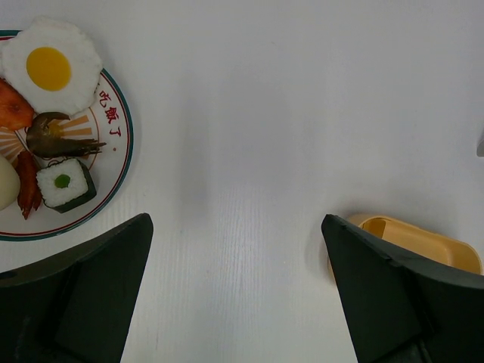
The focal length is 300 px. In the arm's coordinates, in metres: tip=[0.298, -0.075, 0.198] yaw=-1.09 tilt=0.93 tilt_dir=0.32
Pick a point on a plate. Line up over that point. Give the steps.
Plate: pixel (107, 122)
Spot straight below the gripper: (205, 208)
Offset right in the image ≈ -0.106 m
Offset up in the image ≈ 0.089 m
Image right, in the arm's axes = (cos(yaw), sin(yaw)) = (cos(-1.09), sin(-1.09)) = (0.462, -0.887)
Image up, in the arm's axes = (-sin(yaw), cos(yaw)) = (0.887, 0.462)
Move = offset right × image right + offset up × image up = -0.106 × (0.462, -0.887) + 0.089 × (0.887, 0.462) = (0.030, 0.135) m
Goal = tip + move = (0.298, -0.075) + (0.030, 0.135) = (0.328, 0.060) m
Length of the move = √(0.030² + 0.135²) = 0.138 m
Already lined up (within 0.02 m)? 0.138 ≥ 0.02, so no
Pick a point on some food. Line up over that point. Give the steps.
Food: pixel (66, 183)
Spot straight below the gripper: (205, 208)
Offset right in the image ≈ -0.135 m
Offset up in the image ≈ 0.024 m
Image right, in the arm's axes = (cos(yaw), sin(yaw)) = (cos(-1.09), sin(-1.09)) = (0.462, -0.887)
Image up, in the arm's axes = (-sin(yaw), cos(yaw)) = (0.887, 0.462)
Move = offset right × image right + offset up × image up = -0.135 × (0.462, -0.887) + 0.024 × (0.887, 0.462) = (-0.041, 0.131) m
Goal = tip + move = (0.298, -0.075) + (-0.041, 0.131) = (0.257, 0.056) m
Length of the move = √((-0.041)² + 0.131²) = 0.137 m
Already lined up (within 0.02 m)? 0.137 ≥ 0.02, so no
